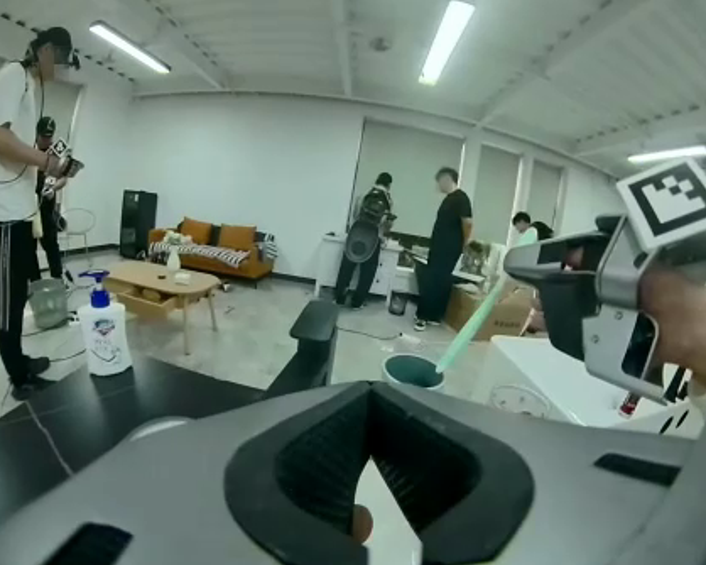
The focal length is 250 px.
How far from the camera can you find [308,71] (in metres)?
2.662

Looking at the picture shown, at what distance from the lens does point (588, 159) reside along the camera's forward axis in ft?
9.426

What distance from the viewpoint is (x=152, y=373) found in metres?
0.366

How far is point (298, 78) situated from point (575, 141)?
4.286 m

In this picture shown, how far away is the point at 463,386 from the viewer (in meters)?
1.716

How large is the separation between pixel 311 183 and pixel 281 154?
0.611 metres

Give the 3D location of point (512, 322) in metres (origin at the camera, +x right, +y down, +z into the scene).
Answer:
(1.727, 0.460, 2.486)

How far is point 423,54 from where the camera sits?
1994 millimetres

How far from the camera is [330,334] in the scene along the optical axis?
25.6 centimetres

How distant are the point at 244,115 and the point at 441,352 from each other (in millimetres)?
3984

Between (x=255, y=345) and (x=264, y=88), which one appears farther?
(x=264, y=88)

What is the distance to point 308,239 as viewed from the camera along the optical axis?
3.546 m

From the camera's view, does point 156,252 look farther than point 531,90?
Yes

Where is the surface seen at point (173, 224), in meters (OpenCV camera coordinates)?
(-2.816, -0.858, 3.472)

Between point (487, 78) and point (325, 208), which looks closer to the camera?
point (487, 78)

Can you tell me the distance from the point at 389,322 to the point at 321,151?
2.473 metres

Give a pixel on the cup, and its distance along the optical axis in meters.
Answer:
(412, 371), 0.339 meters

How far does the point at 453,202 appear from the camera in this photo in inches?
91.17
